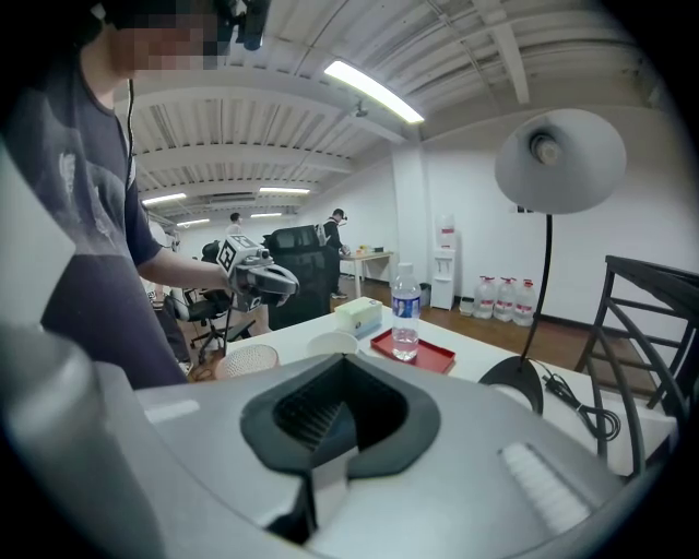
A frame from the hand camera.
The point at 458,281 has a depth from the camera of 2.24 m.
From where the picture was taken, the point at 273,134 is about 2.15 m away.
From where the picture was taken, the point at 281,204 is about 4.77 m away.
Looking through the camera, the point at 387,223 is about 3.13 m away.
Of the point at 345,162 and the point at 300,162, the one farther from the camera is the point at 345,162.
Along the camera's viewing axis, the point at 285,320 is 1.01 m out.
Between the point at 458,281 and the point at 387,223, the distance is 1.69 m.
